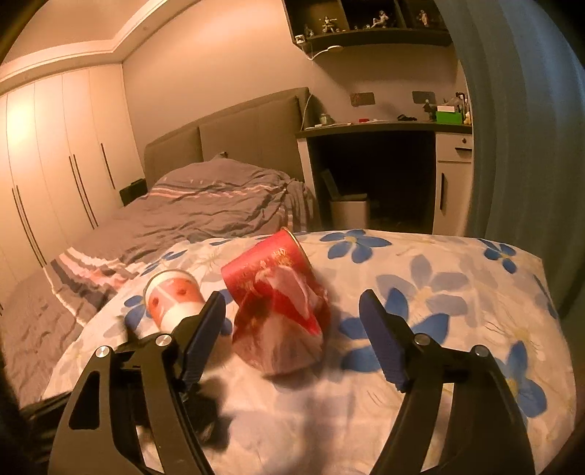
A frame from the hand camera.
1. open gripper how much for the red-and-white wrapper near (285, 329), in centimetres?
6 centimetres.
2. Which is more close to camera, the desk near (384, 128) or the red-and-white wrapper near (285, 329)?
The red-and-white wrapper.
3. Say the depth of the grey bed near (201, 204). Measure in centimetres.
122 centimetres.
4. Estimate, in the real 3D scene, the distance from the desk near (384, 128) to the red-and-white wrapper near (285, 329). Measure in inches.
44 inches.
